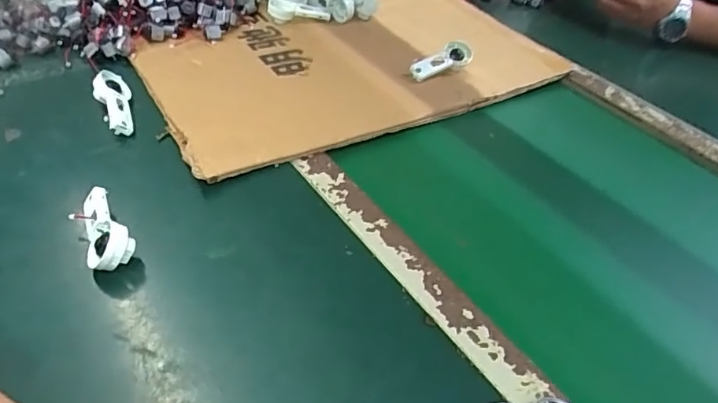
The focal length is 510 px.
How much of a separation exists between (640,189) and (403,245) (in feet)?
1.242

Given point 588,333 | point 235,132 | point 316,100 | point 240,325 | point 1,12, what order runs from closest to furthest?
1. point 240,325
2. point 588,333
3. point 235,132
4. point 316,100
5. point 1,12

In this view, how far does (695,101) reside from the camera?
871mm

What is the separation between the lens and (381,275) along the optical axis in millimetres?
446

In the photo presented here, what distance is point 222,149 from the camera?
529 millimetres

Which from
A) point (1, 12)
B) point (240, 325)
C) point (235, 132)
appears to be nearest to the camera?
point (240, 325)

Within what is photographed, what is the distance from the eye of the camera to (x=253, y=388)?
1.203 ft

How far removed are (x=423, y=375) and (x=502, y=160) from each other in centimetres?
30.0

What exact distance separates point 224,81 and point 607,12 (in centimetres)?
66.3

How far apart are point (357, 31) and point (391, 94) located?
21.4 centimetres

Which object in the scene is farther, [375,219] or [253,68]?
[253,68]

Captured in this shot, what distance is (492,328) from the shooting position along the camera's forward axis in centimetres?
41.6

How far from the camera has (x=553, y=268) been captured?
48.9 centimetres

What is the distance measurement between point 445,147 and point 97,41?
465 millimetres

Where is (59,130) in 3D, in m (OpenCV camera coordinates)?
(-0.320, -0.076, 0.550)

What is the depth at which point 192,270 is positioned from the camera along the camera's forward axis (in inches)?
16.84

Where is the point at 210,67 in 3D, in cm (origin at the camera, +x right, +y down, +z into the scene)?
(-19.4, -17.6, 67.5)

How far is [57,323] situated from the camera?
1.281 ft

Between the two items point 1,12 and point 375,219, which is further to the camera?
point 1,12

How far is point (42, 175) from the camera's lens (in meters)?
0.504

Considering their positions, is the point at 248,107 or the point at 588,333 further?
the point at 248,107

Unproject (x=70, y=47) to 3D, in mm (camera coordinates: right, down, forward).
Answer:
(-379, -202, 676)

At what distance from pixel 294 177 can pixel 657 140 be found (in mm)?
473
